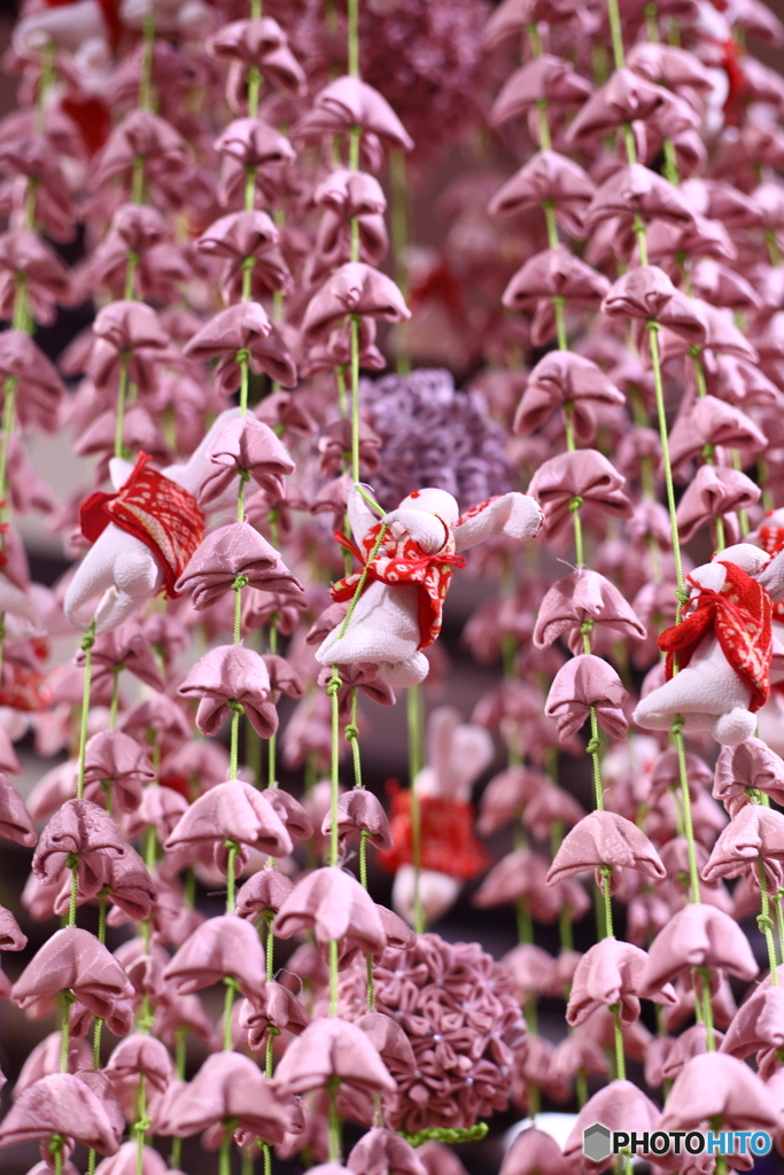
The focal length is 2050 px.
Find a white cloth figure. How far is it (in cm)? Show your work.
Position in the image: (412, 576)
Edge pixels: (340, 663), (506, 493)
Size in the image = sqrt((506 - 340)**2 + (663 - 493)**2) = 238 px
True size ~ 7.6 cm
Depth = focal length * true size / size in the image = 2050 * 7.6 / 238 = 65.5 cm
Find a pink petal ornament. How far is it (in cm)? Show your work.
Position in the image: (233, 1102)
Edge pixels: (177, 1096), (301, 1109)
Size in the image = sqrt((301 - 177)**2 + (1109 - 1096)**2) = 125 px
True size ~ 3.5 cm
Depth = focal length * true size / size in the image = 2050 * 3.5 / 125 = 57.4 cm
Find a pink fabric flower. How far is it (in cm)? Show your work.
Position in the image: (233, 565)
Edge pixels: (183, 573), (282, 560)
Size in the image = sqrt((282 - 183)**2 + (573 - 560)**2) = 100 px
True size ~ 3.1 cm
Depth = focal length * true size / size in the image = 2050 * 3.1 / 100 = 63.5 cm
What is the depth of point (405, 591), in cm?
64.9
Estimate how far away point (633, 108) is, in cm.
75.4
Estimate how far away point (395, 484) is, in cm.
82.7
